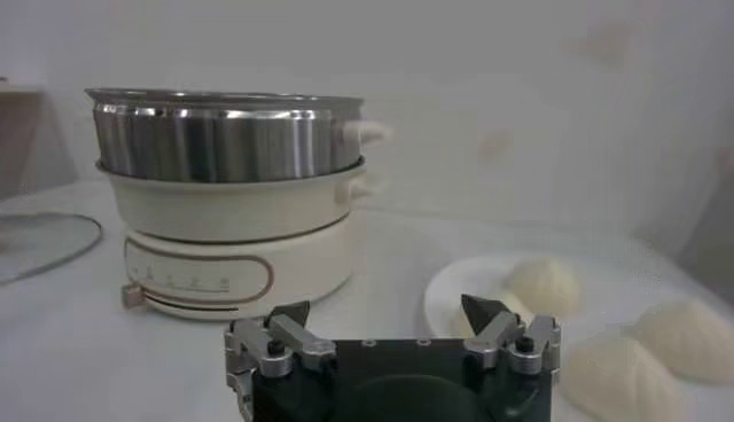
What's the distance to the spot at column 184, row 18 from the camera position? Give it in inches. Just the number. 29.9
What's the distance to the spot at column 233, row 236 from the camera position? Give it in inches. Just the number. 13.6
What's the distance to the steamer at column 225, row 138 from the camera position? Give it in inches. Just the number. 12.1
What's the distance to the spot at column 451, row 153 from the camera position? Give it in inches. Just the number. 27.4
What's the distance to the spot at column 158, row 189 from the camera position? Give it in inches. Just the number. 12.6
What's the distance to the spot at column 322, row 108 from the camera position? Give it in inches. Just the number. 13.5
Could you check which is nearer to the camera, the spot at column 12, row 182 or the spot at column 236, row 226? spot at column 236, row 226
